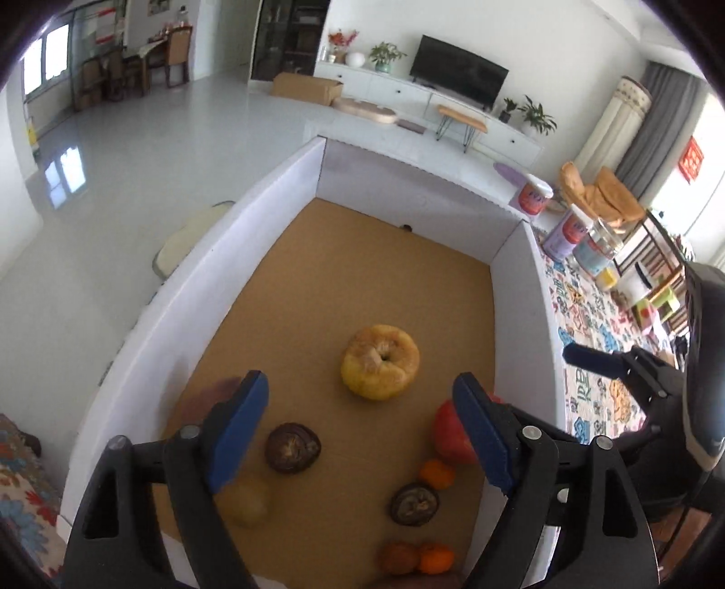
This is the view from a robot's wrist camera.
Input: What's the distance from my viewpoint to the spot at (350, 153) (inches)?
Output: 12.3 in
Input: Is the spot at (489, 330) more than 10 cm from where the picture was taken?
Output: yes
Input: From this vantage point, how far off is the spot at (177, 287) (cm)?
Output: 14.9 cm
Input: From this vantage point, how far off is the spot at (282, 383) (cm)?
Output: 22.3 cm
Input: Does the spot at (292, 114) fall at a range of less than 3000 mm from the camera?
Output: yes
